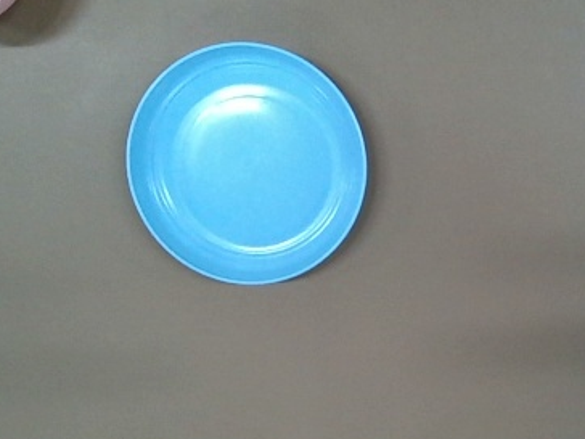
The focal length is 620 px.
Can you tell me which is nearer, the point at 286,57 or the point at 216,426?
the point at 286,57

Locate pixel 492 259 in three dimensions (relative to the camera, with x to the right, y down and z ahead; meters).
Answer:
(0.176, 0.035, 0.530)

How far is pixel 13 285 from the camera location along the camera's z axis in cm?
59.8

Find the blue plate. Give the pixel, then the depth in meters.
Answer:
[248, 163], 0.545 meters

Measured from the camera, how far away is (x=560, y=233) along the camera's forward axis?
0.518m

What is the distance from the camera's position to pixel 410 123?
52.4 cm

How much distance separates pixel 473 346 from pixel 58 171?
398 millimetres

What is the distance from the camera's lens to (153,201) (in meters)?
0.551

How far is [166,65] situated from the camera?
0.547 metres

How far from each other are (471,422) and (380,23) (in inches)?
14.37

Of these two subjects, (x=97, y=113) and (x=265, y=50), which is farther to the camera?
(x=97, y=113)

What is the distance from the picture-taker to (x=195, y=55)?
1.704 feet

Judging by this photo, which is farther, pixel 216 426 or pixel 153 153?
pixel 216 426

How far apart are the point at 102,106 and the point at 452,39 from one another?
0.986 ft

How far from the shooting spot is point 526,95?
1.659ft

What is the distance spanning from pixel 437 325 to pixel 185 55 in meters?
0.314

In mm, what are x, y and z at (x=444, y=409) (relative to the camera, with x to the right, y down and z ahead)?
(141, 177, 558)

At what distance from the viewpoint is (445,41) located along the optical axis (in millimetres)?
509
